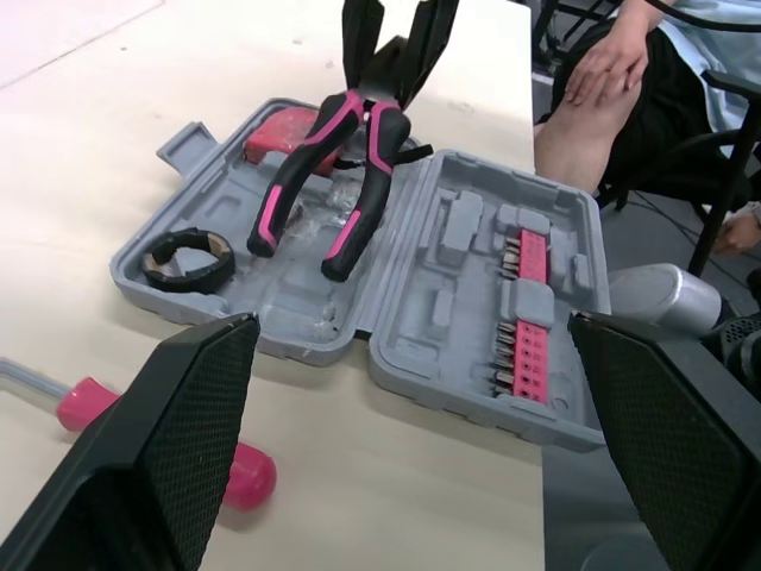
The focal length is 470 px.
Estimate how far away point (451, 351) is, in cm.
22.6
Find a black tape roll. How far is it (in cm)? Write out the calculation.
Pixel: (205, 280)
Edges: (142, 258), (234, 261)
Span in pixels = √((234 - 142)² + (261 - 258)²) = 92 px
Real span ≈ 4.3 cm
Depth = focal length × real span / span in pixels = 470 × 4.3 / 92 = 22.0 cm
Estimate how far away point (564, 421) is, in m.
0.20
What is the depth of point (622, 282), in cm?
41.6
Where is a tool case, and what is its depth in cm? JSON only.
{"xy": [426, 292], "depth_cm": 24.8}
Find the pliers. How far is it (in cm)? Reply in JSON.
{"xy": [384, 80], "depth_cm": 24.7}
